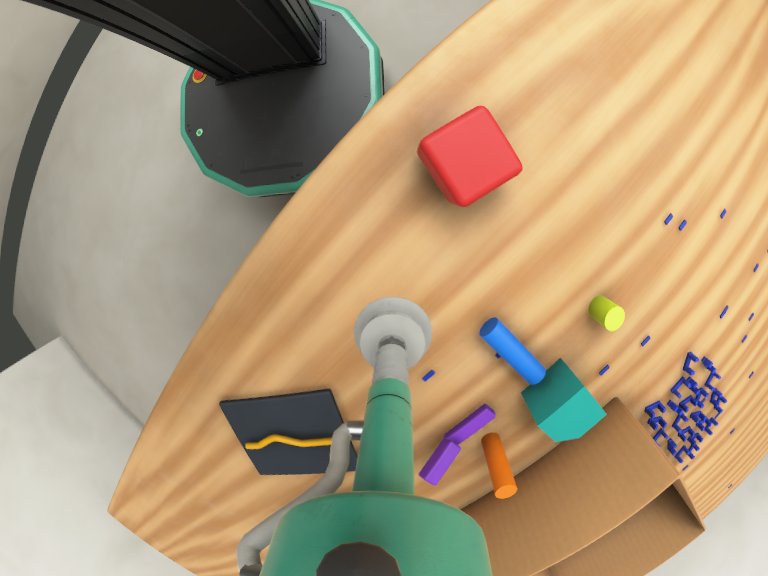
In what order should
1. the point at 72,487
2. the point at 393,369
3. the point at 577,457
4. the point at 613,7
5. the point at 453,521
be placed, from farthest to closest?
the point at 72,487
the point at 577,457
the point at 613,7
the point at 393,369
the point at 453,521

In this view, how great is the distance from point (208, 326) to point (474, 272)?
0.873 ft

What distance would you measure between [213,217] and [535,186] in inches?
41.59

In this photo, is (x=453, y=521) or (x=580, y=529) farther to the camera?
(x=580, y=529)

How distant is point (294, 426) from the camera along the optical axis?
330 millimetres

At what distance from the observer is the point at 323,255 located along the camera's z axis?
281mm

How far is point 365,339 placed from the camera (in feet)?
0.572

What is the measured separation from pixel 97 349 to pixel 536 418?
74.22 inches

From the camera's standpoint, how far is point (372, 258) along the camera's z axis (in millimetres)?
280

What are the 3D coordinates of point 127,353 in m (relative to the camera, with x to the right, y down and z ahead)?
(-1.208, 0.309, 1.221)

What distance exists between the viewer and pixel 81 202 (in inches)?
39.98

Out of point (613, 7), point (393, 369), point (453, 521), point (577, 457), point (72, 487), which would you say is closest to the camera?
point (453, 521)

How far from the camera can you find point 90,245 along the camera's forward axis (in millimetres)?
1073

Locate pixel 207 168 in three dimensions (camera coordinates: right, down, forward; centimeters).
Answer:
(-45.1, -30.6, 73.1)

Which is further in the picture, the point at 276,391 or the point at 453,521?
the point at 276,391

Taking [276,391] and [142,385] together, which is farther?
[142,385]

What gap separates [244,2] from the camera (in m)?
0.343

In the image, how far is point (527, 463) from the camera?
345 mm

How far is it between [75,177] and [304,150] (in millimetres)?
1251

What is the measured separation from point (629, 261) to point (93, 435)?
2.006m

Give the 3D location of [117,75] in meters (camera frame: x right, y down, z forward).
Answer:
(-1.094, -0.873, 0.851)

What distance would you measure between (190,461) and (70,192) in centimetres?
149.2

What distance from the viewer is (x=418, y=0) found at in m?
0.775
